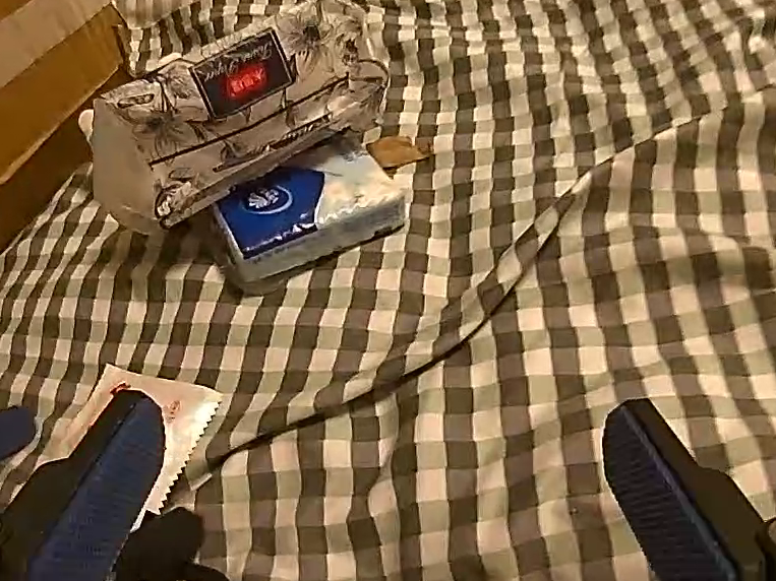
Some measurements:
In the real world, how long is the blue tissue pack located at (333, 196)? A rough figure will do. Reply in plain English.
Estimated 7 cm.
How far does the blue tissue pack located at (333, 196) lie from the point of view of this shot? A rough figure will do. Reply in plain English.
Somewhere near 25 cm.
